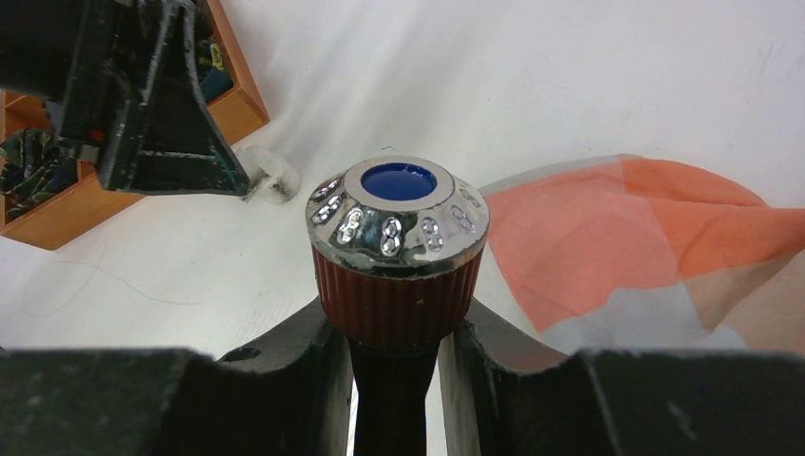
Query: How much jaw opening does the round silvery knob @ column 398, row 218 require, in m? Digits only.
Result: 0.034
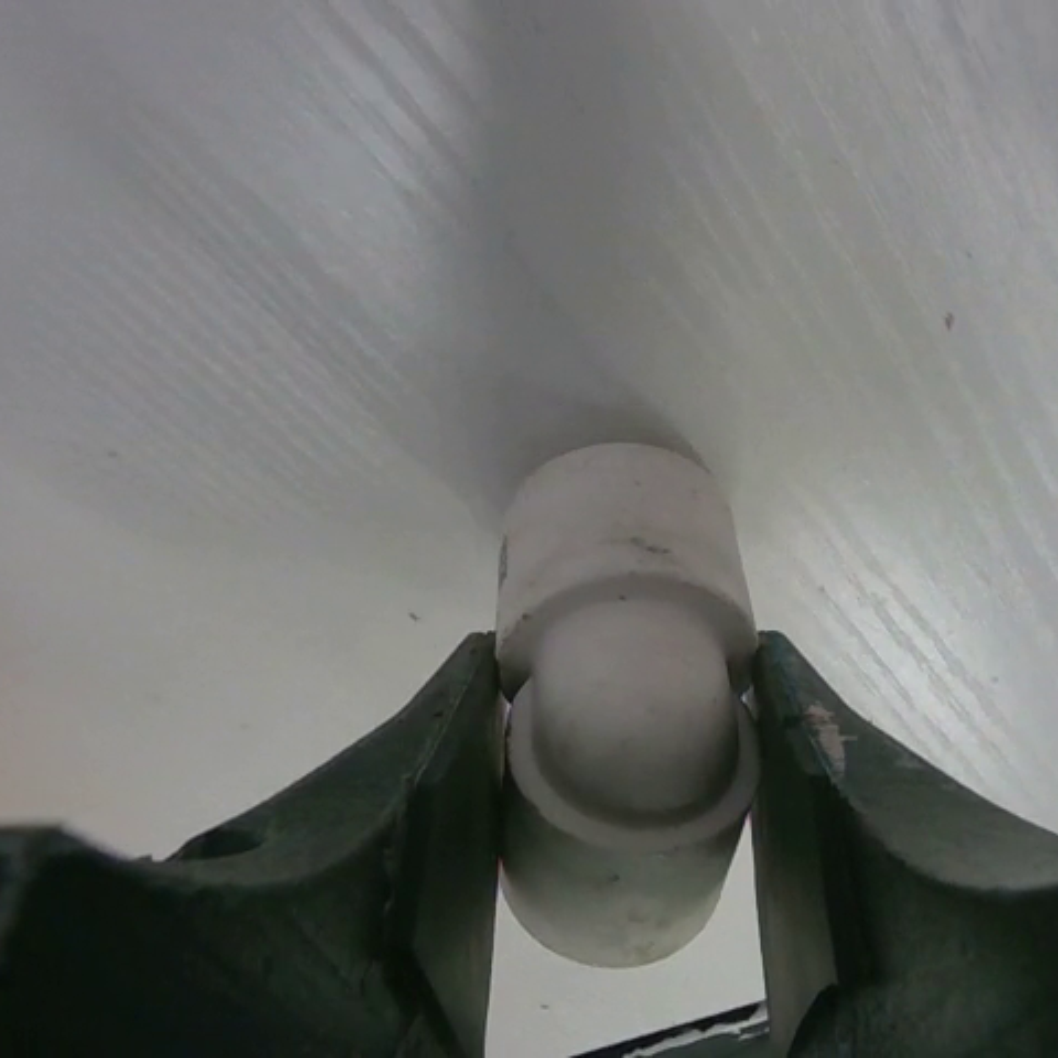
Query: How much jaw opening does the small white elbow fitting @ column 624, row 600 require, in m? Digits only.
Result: 0.029
